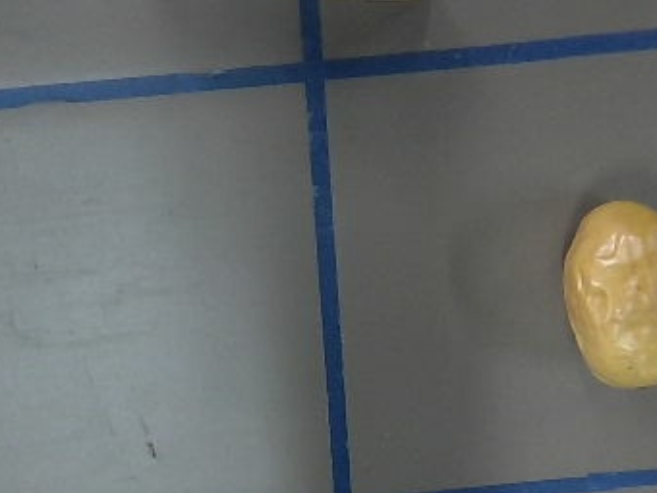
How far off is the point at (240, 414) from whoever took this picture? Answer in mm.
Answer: Approx. 480 mm.
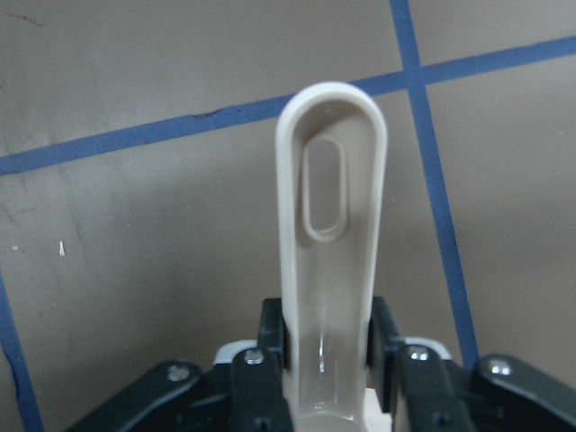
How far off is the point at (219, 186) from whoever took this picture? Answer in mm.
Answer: Approx. 218 mm.
